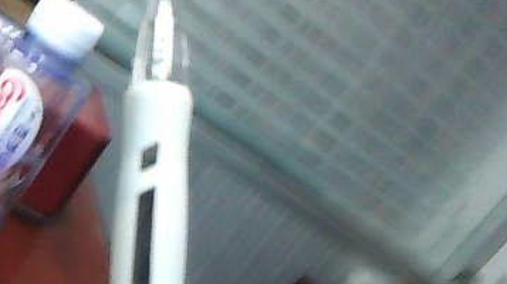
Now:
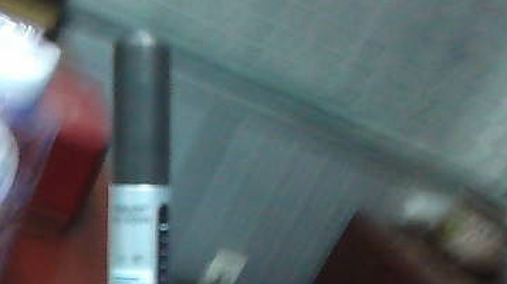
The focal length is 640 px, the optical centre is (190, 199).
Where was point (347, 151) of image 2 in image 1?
[304, 213]
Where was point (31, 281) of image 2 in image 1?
[3, 268]
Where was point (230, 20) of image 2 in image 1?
[217, 65]
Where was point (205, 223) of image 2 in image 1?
hidden
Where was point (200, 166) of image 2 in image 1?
hidden
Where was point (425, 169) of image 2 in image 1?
[374, 245]
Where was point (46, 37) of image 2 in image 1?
hidden
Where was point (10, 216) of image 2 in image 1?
[16, 183]
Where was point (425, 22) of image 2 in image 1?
[397, 105]
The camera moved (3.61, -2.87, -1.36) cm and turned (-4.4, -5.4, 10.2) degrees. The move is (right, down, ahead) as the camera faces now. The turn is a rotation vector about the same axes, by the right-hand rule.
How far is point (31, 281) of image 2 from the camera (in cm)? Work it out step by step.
Match in image 1: (3, 268)
Lens distortion: small
With the camera's turn undone = (3, 268) rotated by (4.4, 5.4, -10.2) degrees = (78, 244)
Parallax in x = 78 - 31 = 47 px
Pixels from centre = 78 - 190 = -112 px
Depth = (focal length * move right - pixels from centre * move ahead) / parallax = (640 * 3.61 - (-112) * (-1.36)) / 47 = (2310.4 - 152.32) / 47 = 2158.08 / 47 = 45.9 cm
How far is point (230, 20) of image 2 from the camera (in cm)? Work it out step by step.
Match in image 1: (217, 65)
Lens distortion: small
With the camera's turn undone = (217, 65) rotated by (4.4, 5.4, -10.2) degrees = (249, 4)
Parallax in x = 249 - 230 = 19 px
Pixels from centre = 249 - 190 = 59 px
Depth = (focal length * move right - pixels from centre * move ahead) / parallax = (640 * 3.61 - 59 * (-1.36)) / 19 = (2310.4 - (-80.24)) / 19 = 2390.64 / 19 = 125.8 cm
